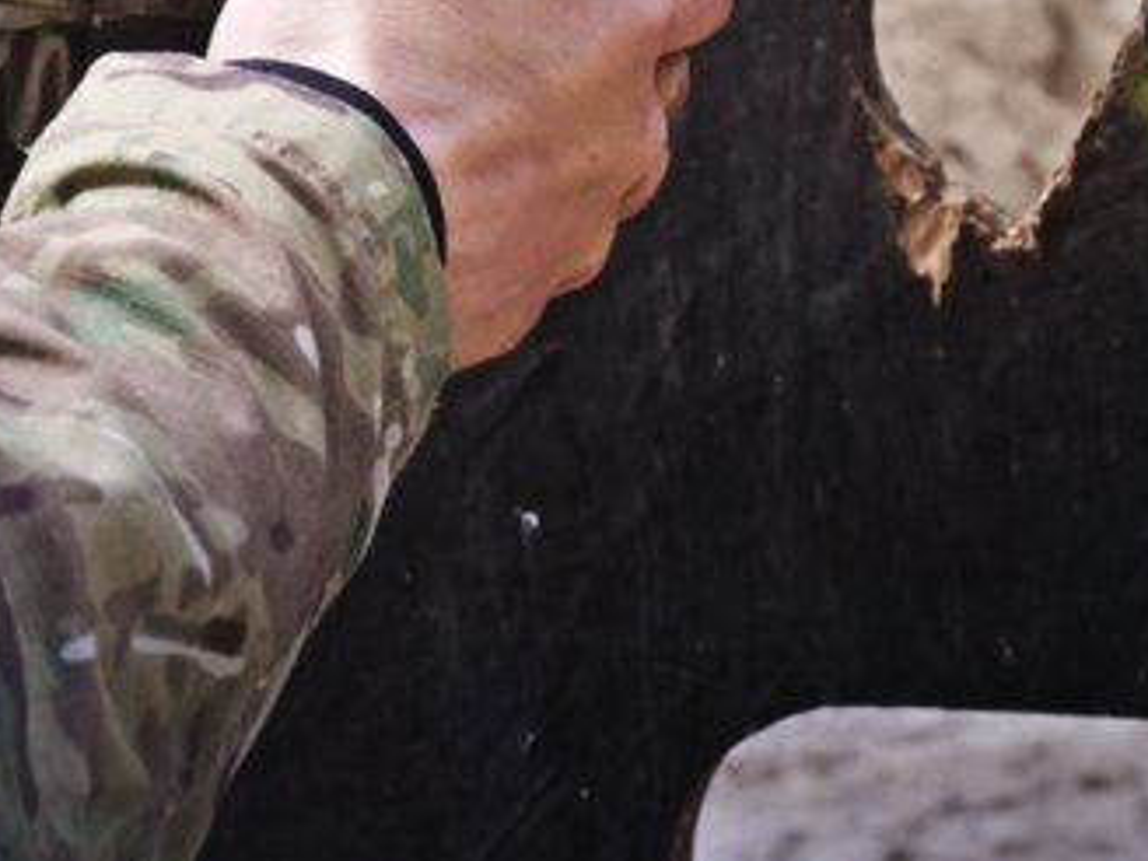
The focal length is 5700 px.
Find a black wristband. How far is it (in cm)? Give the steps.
Location: (379, 120)
Endpoints: (239, 61), (442, 197)
Size in pixels = sqrt((442 - 239)^2 + (197 - 61)^2) = 244 px
Real size ≈ 6.2 cm
Distance from the camera = focal length * real size / size in pixels = 5700 * 6.2 / 244 = 144.8 cm
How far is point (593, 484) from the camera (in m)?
1.864
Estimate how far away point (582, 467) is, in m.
1.865
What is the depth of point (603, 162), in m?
1.513
